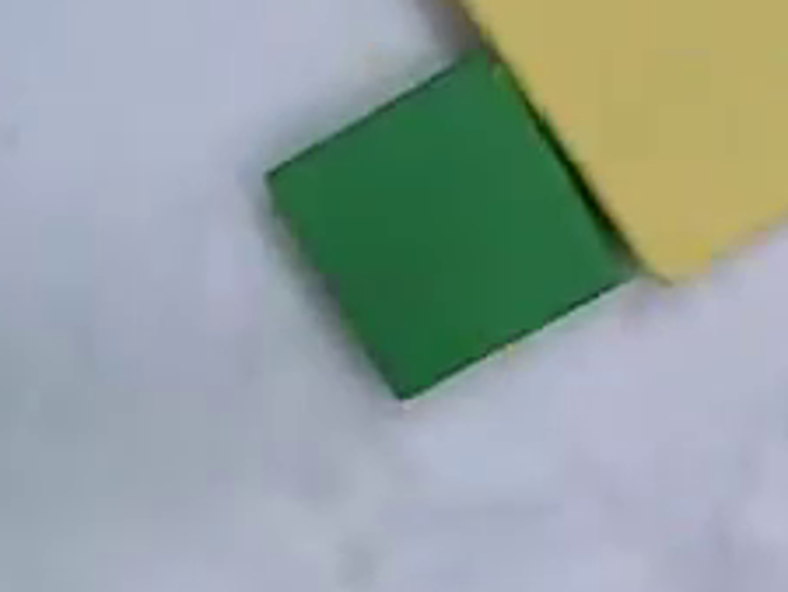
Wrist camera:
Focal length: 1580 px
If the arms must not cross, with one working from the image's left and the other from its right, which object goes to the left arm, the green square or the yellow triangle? the green square
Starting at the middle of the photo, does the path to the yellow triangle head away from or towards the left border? away from
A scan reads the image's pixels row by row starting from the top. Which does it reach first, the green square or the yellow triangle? the yellow triangle
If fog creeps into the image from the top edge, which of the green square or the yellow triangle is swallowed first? the yellow triangle
